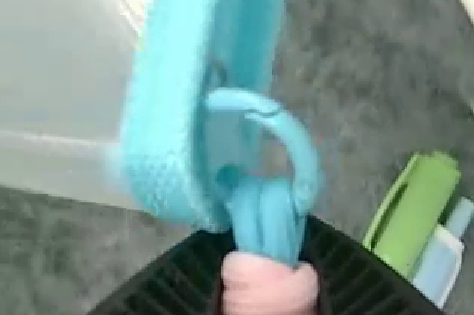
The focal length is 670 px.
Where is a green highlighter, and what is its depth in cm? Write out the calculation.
Location: (411, 208)
Endpoints: (387, 195), (437, 222)
Size in pixels = √((437 − 387)² + (222 − 195)²) = 57 px
Actual size ≈ 1.6 cm
Depth = focal length × actual size / size in pixels = 670 × 1.6 / 57 = 18.8 cm
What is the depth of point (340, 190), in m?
0.196
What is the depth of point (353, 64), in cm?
19.2
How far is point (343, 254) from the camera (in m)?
0.117
